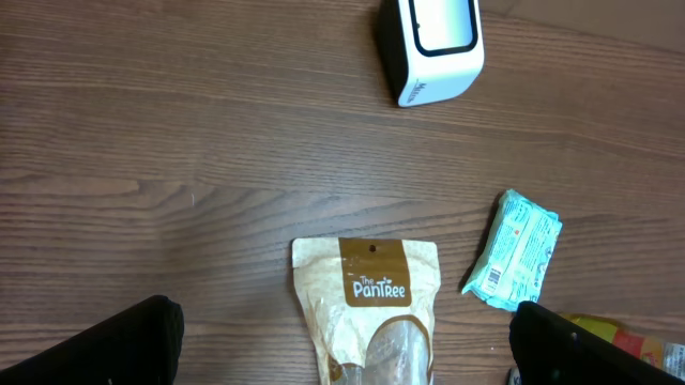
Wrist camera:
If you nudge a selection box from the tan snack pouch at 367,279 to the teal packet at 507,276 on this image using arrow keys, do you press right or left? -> Right
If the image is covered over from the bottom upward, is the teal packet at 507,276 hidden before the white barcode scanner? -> Yes
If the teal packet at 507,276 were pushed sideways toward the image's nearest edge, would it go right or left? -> Right
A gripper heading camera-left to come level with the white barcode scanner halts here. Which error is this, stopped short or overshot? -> Overshot
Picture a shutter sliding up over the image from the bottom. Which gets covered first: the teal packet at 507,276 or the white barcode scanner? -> The teal packet
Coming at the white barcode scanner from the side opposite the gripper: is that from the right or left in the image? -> Right
